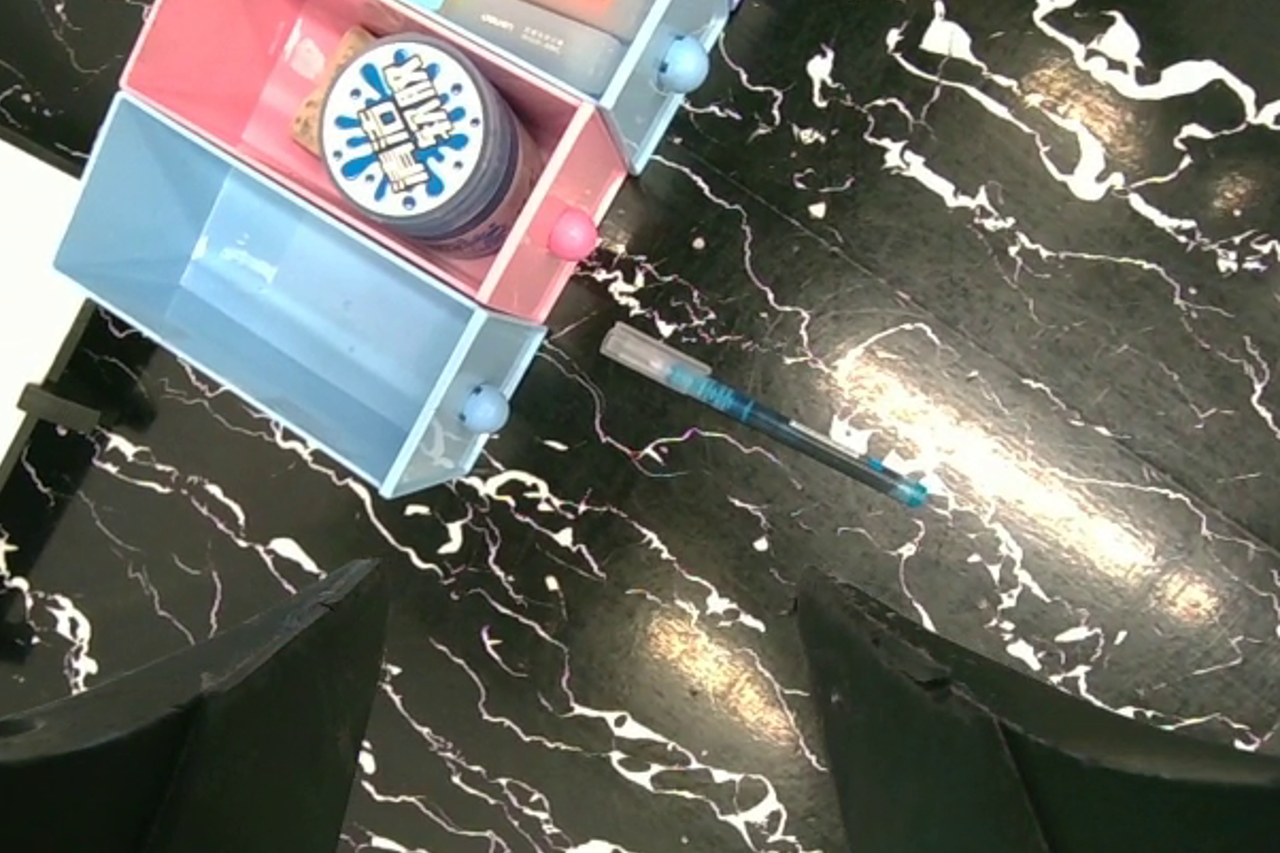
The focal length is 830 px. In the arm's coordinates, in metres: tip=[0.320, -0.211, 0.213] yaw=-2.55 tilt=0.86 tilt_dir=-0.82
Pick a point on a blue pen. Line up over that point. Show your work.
Blue pen: pixel (626, 345)
Where the gripper would land: (680, 505)
Gap right in the image ~ -0.024 m
Gap up in the image ~ 0.065 m
Image right, in the arm's axes = (cos(yaw), sin(yaw)) = (cos(-2.55), sin(-2.55)) = (-0.830, -0.558)
Image up, in the arm's axes = (-sin(yaw), cos(yaw)) = (0.558, -0.830)
Move = gap right * image right + gap up * image up = -0.024 * (-0.830, -0.558) + 0.065 * (0.558, -0.830) = (0.056, -0.041) m
New position = tip + move = (0.320, -0.211) + (0.056, -0.041) = (0.376, -0.252) m
Distance to move = sqrt(0.056**2 + (-0.041)**2) = 0.069 m
Already lined up (within 0.02 m)? 0.069 >= 0.02, so no
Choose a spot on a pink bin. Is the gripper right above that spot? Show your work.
Pink bin: pixel (243, 30)
Where the gripper would land: (680, 505)
Gap right in the image ~ -0.181 m
Gap up in the image ~ 0.194 m
Image right, in the arm's axes = (cos(yaw), sin(yaw)) = (cos(-2.55), sin(-2.55)) = (-0.830, -0.558)
Image up, in the arm's axes = (-sin(yaw), cos(yaw)) = (0.558, -0.830)
Move = gap right * image right + gap up * image up = -0.181 * (-0.830, -0.558) + 0.194 * (0.558, -0.830) = (0.258, -0.060) m
New position = tip + move = (0.320, -0.211) + (0.258, -0.060) = (0.578, -0.271) m
Distance to move = sqrt(0.258**2 + (-0.060)**2) = 0.265 m
Lined up (within 0.02 m)? 0.265 >= 0.02, so no
